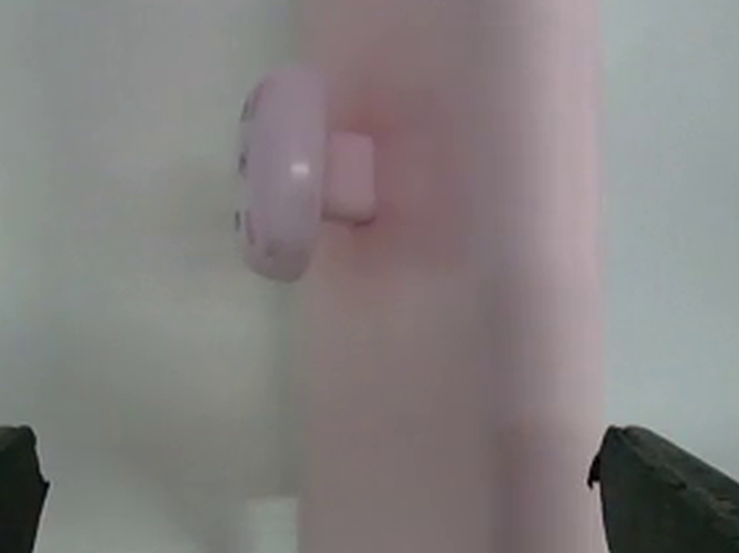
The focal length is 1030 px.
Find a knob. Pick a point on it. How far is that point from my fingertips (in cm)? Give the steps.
Where the fingertips would meet: at (318, 446), depth ≈ 14.9 cm
Knob: at (284, 174), depth ≈ 23.5 cm
Forward = object depth - fingertip depth = 23.5 - 14.9 = 8.6 cm
Right of the fingertips ≈ -1.1 cm
Down from the fingertips ≈ -5.3 cm
Distance = sqrt(forward^2 + right^2 + down^2) = sqrt(8.6^2 + (-1.1)^2 + (-5.3)^2) = 10.2 cm
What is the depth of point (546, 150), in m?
0.181
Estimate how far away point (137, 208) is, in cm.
37.6
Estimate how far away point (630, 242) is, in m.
0.435
